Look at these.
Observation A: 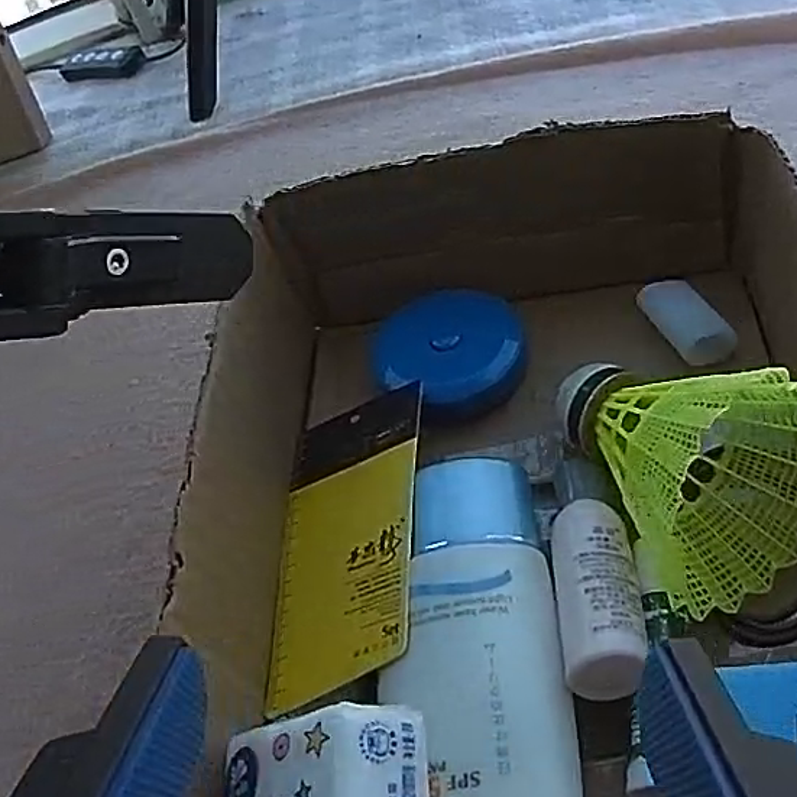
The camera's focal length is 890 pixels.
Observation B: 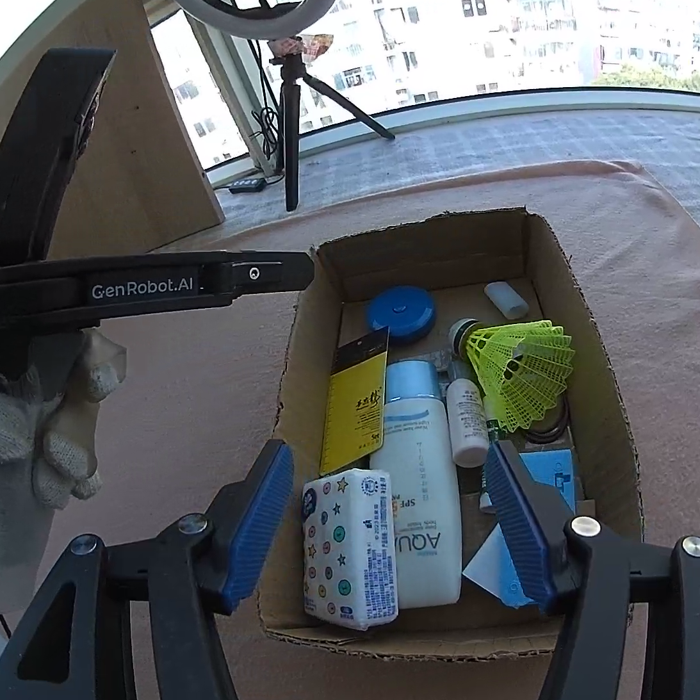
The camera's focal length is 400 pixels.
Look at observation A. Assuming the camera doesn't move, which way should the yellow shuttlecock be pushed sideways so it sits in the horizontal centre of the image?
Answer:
left
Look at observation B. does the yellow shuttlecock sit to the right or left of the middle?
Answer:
right
